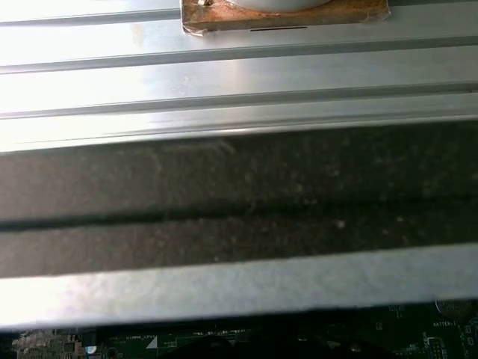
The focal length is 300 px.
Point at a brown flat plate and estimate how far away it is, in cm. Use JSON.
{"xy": [216, 19], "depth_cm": 21.4}
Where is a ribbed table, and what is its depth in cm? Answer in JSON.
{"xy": [240, 75], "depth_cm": 21.5}
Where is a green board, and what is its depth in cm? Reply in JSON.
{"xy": [418, 344], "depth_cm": 16.2}
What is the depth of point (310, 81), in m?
0.21
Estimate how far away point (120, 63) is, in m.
0.22
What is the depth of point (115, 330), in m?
0.16
